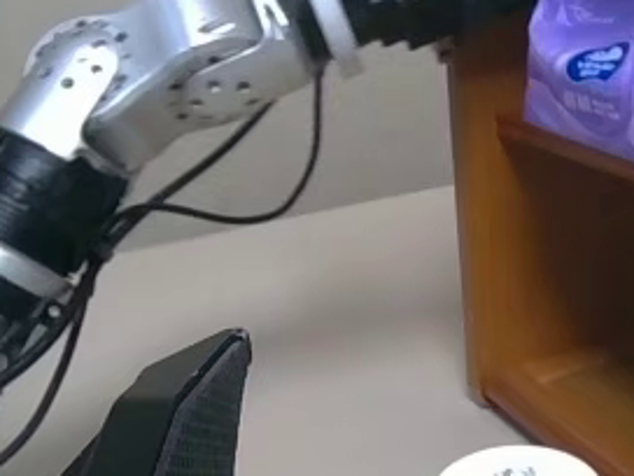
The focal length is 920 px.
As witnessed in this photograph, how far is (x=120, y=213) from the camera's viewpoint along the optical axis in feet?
1.360

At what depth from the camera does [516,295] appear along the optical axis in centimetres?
46.5

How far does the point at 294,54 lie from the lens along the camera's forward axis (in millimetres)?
377

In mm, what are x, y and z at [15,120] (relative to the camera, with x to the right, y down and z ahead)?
(-114, -44, 373)

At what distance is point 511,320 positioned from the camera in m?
0.468

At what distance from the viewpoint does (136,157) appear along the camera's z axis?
0.390m

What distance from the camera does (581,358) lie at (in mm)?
481

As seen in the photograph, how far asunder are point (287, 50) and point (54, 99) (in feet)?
0.297

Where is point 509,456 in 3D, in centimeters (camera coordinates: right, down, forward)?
(6.3, 7.2, 29.5)

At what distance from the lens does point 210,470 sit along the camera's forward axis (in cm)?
9.5

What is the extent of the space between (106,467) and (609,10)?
317mm

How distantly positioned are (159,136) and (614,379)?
0.842 ft

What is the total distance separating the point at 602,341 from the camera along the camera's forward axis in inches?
19.15

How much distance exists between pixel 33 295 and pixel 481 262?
20.7 centimetres

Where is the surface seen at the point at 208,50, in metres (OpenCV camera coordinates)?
(-0.040, -0.071, 0.365)

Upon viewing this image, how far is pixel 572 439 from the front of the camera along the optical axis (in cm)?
41.3

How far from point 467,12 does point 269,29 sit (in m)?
0.084
